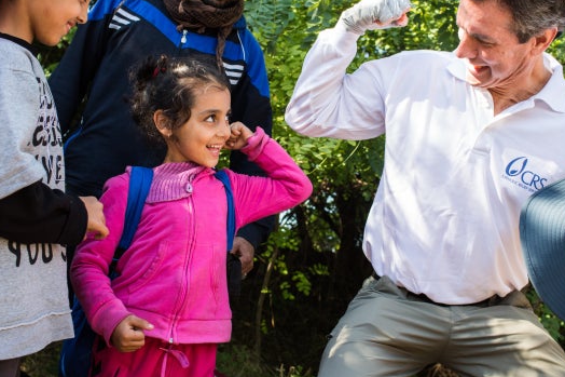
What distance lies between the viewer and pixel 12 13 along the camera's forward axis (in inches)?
92.1

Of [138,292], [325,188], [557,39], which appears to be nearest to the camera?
[138,292]

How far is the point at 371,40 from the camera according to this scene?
4.56 metres

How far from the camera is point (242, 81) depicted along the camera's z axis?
10.9 feet

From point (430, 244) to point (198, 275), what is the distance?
0.78 meters

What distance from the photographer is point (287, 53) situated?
14.2 ft

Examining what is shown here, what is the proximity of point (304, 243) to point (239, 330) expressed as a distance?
67 centimetres

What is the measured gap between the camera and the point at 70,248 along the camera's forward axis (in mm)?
3113

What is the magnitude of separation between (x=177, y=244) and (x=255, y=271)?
9.92 feet

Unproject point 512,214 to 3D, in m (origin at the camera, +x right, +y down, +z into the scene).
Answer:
(0.77, 0.09, 3.03)

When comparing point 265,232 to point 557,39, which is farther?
point 557,39

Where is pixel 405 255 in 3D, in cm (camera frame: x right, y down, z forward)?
(41, 22, 306)

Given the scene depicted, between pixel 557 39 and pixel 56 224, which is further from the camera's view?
pixel 557 39

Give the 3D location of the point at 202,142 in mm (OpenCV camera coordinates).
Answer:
(-251, -145, 2884)

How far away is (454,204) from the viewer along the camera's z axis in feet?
9.88

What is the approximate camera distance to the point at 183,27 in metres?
3.20

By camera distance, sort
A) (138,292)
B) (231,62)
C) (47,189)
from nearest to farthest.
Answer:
(47,189)
(138,292)
(231,62)

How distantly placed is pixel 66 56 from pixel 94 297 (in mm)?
970

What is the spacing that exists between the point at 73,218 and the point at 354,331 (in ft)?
3.56

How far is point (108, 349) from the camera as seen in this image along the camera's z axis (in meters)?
2.78

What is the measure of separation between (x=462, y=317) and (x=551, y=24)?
1042 mm

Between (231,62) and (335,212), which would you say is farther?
(335,212)

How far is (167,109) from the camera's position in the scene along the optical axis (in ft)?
9.60
